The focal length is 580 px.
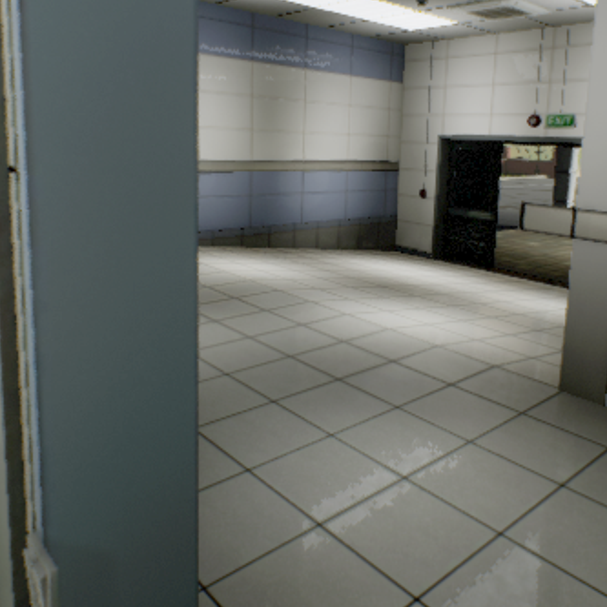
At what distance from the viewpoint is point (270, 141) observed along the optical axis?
8.91 meters

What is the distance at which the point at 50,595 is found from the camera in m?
0.71

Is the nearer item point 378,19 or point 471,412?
point 471,412

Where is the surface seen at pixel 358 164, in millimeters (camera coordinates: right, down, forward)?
(997, -2491, 10084)

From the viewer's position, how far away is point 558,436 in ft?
10.0

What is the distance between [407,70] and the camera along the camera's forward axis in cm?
1025

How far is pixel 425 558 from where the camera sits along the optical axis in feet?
7.28

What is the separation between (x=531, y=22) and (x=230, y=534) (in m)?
8.11

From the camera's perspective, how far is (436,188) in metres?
10.2

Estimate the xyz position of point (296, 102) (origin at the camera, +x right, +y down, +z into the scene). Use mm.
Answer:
(-96, -3225, 9026)

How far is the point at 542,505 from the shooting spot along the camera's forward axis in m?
2.50

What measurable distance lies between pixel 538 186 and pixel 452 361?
98.7 ft

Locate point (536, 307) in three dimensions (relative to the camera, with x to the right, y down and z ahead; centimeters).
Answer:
(272, 2, 659)

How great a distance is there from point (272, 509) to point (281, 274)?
4.51 m

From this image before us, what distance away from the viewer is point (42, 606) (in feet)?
2.37

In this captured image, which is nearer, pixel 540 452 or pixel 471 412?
pixel 540 452

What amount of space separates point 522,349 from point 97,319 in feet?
14.2

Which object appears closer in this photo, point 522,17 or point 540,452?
point 540,452

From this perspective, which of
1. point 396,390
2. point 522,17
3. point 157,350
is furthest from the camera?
point 522,17

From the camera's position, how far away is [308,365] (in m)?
3.99

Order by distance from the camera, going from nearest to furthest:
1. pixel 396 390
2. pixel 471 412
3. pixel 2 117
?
pixel 2 117 < pixel 471 412 < pixel 396 390

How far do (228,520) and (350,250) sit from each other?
26.9ft

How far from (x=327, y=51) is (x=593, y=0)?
4205 mm
